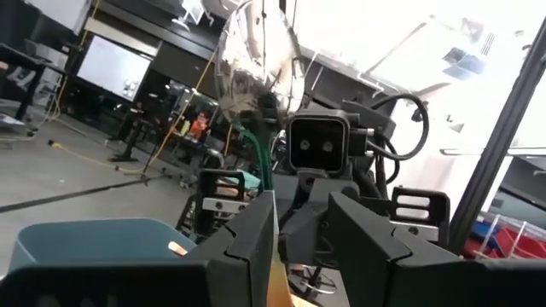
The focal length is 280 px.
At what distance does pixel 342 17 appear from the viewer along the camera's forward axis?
342.4 cm

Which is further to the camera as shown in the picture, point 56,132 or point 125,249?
point 56,132

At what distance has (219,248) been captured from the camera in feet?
0.21

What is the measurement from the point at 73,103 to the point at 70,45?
5.845 feet

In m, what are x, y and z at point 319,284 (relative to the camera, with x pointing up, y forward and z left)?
(-1.197, 2.566, -0.407)

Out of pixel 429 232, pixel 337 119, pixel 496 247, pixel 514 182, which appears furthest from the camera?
pixel 514 182

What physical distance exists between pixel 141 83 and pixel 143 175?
5.522 feet

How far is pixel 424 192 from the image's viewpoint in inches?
7.69

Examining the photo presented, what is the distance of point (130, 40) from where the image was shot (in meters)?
4.66

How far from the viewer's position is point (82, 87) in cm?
470.8

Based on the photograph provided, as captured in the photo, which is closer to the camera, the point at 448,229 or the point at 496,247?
the point at 448,229

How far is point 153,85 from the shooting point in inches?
181.21

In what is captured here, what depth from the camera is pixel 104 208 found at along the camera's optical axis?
2536 millimetres

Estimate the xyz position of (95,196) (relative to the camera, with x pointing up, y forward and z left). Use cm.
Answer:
(-39.5, 267.6, 175.9)

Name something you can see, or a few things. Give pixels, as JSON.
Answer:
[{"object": "spoon bowl", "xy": [254, 52]}]

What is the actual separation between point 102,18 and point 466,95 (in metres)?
5.79

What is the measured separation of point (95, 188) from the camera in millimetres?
2840

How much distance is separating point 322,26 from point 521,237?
392.0 centimetres
